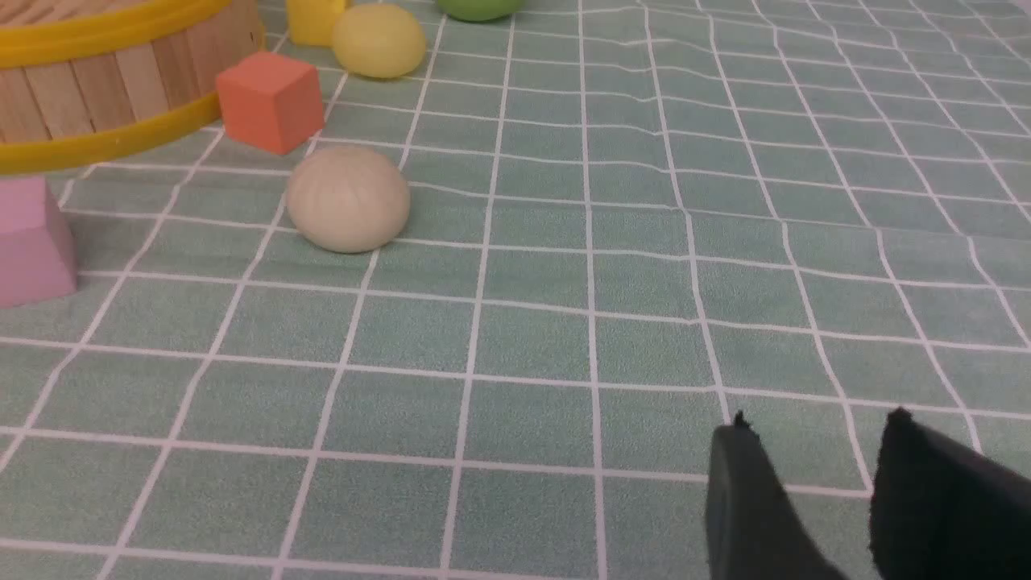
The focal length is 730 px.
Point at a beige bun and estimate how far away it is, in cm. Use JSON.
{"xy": [349, 200], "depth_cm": 30.5}
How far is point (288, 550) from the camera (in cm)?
22.0
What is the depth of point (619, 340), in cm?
28.3
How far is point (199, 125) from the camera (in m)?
0.387
